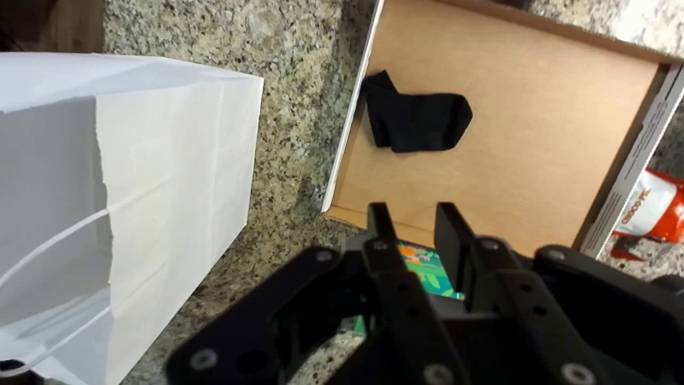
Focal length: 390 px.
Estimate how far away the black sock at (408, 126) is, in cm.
53.5
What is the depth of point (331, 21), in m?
0.53
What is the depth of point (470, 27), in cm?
51.8
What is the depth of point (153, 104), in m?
0.28
